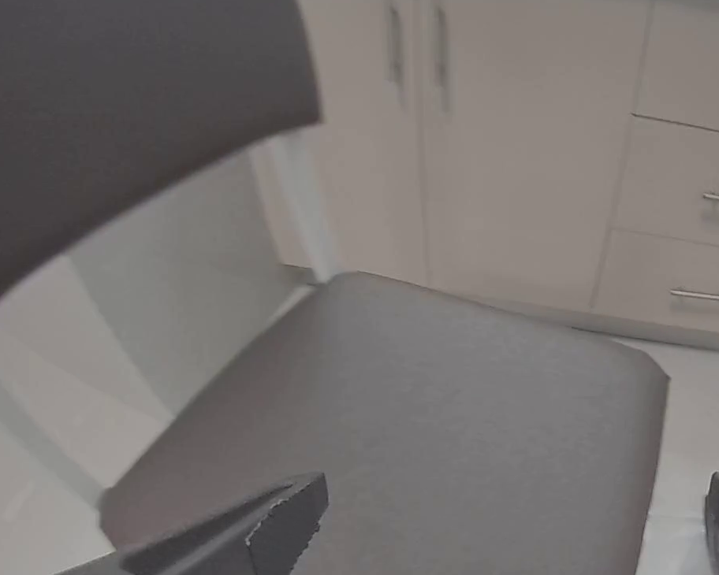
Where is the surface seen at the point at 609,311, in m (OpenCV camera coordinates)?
(0.532, 0.055, 0.767)

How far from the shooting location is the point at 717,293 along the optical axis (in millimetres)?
614

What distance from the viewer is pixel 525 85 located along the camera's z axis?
0.59 m

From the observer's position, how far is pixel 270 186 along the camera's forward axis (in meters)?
0.95

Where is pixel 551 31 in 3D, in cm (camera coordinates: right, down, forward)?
(26.7, -40.3, 51.5)

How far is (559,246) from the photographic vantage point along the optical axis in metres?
0.73

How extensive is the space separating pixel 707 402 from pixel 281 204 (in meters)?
1.08

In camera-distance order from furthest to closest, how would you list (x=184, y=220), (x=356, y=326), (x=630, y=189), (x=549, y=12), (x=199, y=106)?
(x=184, y=220)
(x=630, y=189)
(x=549, y=12)
(x=356, y=326)
(x=199, y=106)

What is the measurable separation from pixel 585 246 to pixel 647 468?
57.4 cm

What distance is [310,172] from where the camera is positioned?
17.44 inches

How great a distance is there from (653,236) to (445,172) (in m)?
0.42

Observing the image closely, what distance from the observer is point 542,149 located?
634 mm

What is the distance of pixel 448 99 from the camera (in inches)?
26.10

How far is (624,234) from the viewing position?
650mm

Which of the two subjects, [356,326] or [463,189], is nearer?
[356,326]

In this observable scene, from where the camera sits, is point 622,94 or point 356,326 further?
point 622,94

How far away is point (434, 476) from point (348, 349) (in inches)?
5.76

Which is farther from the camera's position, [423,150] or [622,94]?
[423,150]

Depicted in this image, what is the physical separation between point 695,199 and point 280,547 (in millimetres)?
779

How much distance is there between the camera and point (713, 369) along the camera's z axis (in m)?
0.71

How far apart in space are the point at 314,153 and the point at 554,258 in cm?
54.4

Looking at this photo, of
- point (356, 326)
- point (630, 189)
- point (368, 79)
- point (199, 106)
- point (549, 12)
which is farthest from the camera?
point (368, 79)

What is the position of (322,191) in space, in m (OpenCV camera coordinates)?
(-0.085, -0.207, 0.912)
